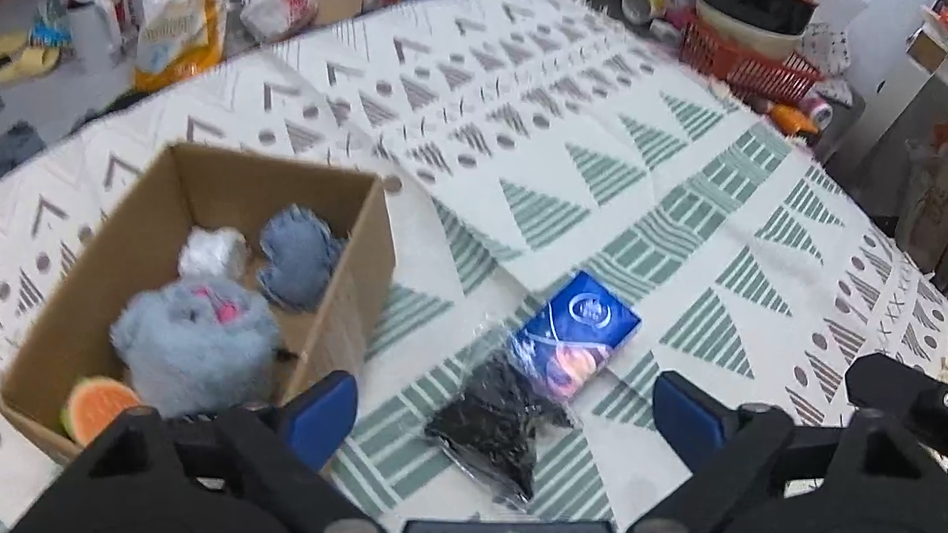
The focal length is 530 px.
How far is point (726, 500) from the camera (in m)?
0.066
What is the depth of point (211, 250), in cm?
30.6
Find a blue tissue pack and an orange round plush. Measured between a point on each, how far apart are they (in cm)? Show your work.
Blue tissue pack: pixel (574, 334), depth: about 30.9 cm
Orange round plush: pixel (95, 401), depth: about 20.8 cm
Offset in the image plane: about 25.7 cm
Depth offset = 30.9 - 20.8 = 10.1 cm
Total distance = sqrt(offset in the image plane^2 + depth offset^2) = sqrt(25.7^2 + 10.1^2) = 27.6 cm
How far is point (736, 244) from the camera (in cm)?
43.3
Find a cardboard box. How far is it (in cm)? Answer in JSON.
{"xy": [194, 186], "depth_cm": 30.6}
